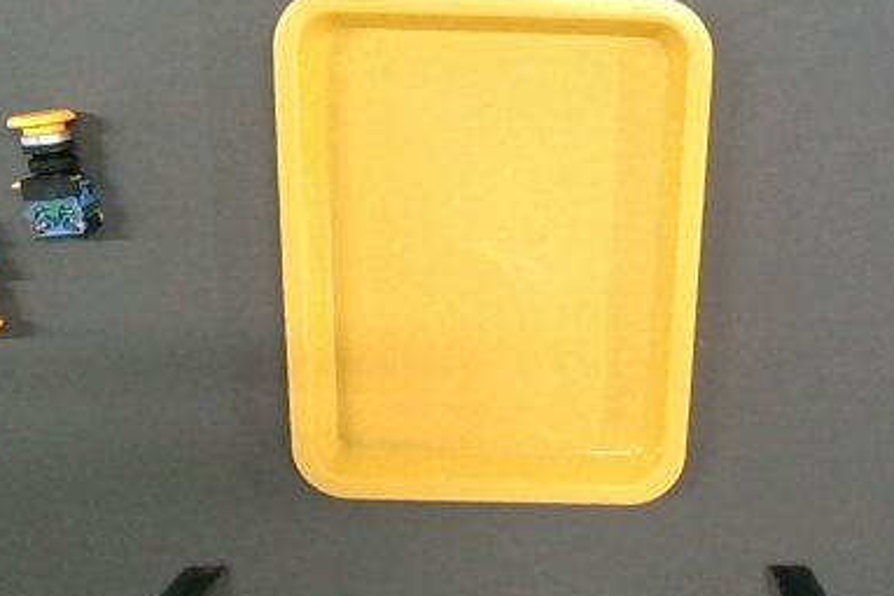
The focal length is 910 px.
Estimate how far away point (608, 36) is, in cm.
57.2
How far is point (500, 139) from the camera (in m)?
0.588
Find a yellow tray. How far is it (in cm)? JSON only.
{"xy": [496, 148], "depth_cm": 58.9}
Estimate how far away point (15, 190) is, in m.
0.598
